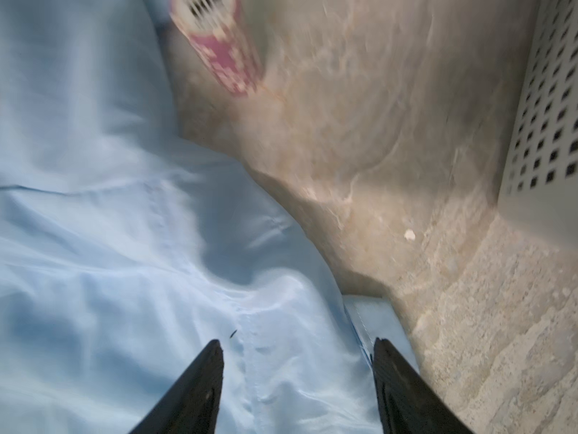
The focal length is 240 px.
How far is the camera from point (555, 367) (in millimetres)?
179

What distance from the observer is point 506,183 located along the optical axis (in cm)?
16.7

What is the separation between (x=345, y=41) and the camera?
19.5cm

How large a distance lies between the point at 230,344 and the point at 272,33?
0.238 m

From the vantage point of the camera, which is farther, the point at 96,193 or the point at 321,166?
the point at 321,166

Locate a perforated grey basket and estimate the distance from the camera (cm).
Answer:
(559, 131), 12.4 cm

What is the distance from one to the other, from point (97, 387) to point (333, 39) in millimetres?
326

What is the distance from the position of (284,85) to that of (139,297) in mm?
202

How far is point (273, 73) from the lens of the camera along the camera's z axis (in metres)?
0.200

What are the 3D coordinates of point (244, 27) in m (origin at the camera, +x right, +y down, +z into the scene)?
(-0.027, -0.109, 0.149)

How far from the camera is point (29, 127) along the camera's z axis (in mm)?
128

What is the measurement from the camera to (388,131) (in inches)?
7.54

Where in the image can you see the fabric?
(91, 263)

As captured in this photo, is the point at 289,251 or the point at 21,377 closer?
the point at 289,251

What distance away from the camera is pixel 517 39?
0.598 ft

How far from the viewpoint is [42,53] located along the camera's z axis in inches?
5.03

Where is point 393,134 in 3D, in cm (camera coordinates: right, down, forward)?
(8.4, -6.2, 19.1)

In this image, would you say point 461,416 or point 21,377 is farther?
point 21,377

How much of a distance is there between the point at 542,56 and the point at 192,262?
0.835 feet
